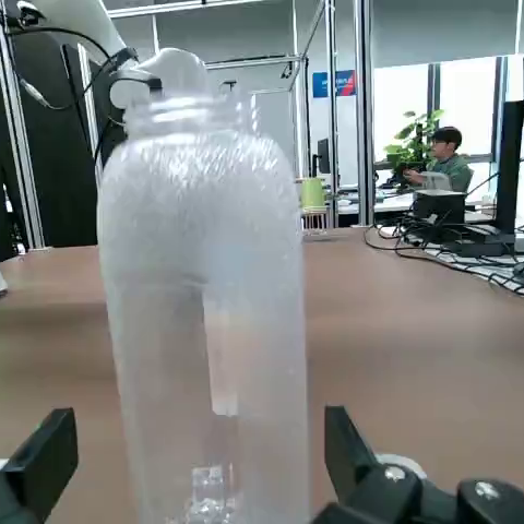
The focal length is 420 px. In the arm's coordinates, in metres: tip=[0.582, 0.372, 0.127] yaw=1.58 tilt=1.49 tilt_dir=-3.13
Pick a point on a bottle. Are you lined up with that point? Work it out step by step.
Bottle: pixel (203, 316)
Where the gripper would land if lowered straight down: below the image
Error right in the image ~ 0.001 m
Error up in the image ~ 0.014 m
Image right, in the arm's axes = (cos(yaw), sin(yaw)) = (cos(1.58), sin(1.58)) = (-0.009, 1.000)
Image up, in the arm's axes = (-sin(yaw), cos(yaw)) = (-1.000, -0.009)
Move = error right * image right + error up * image up = 0.001 * (-0.009, 1.000) + 0.014 * (-1.000, -0.009) = (-0.014, 0.001) m
New position = tip + move = (0.582, 0.372) + (-0.014, 0.001) = (0.568, 0.373) m
Length of the move = sqrt((-0.014)**2 + 0.001**2) = 0.014 m
Lined up (within 0.02 m)? 0.014 < 0.02, so yes
